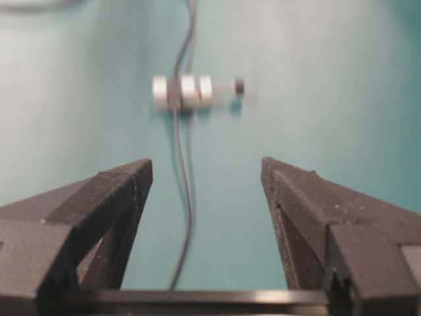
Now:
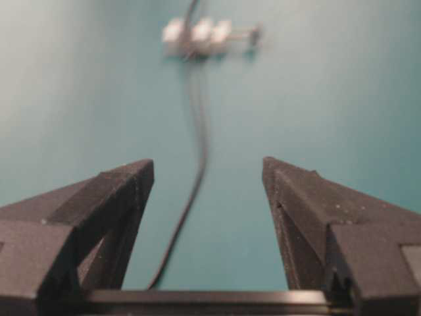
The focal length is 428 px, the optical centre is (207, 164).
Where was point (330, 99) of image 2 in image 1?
[312, 150]
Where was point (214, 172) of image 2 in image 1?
[200, 225]
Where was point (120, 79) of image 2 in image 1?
[110, 133]
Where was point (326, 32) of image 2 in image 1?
[307, 85]
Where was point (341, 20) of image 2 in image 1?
[321, 72]
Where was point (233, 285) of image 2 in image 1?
out of view
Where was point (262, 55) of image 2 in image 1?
[246, 108]
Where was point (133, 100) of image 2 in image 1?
[122, 154]
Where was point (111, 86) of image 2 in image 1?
[102, 141]
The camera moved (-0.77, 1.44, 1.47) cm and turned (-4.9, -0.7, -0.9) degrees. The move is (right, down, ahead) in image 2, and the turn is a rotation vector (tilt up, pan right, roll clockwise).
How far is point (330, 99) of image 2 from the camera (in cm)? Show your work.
In image 1: (312, 150)
Lens distortion: small
Corrected for the turn = (312, 150) rotated by (4.9, 0.7, 0.9) degrees = (319, 115)
Shift in y = 115 − 99 = 16 px
Pixels from centre = 115 − 164 = -49 px
Depth = (focal length × move down − pixels from centre × move ahead) / shift = (428 × 1.44 − (-49) × 1.47) / 16 = (616.32 − (-72.03)) / 16 = 688.35 / 16 = 43.0 cm
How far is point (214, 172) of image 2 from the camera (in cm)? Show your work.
In image 1: (200, 225)
Lens distortion: small
Corrected for the turn = (200, 225) rotated by (4.9, 0.7, 0.9) degrees = (205, 188)
Shift in y = 188 − 172 = 16 px
Pixels from centre = 188 − 164 = 24 px
Depth = (focal length × move down − pixels from centre × move ahead) / shift = (428 × 1.44 − 24 × 1.47) / 16 = (616.32 − 35.28) / 16 = 581.04 / 16 = 36.3 cm
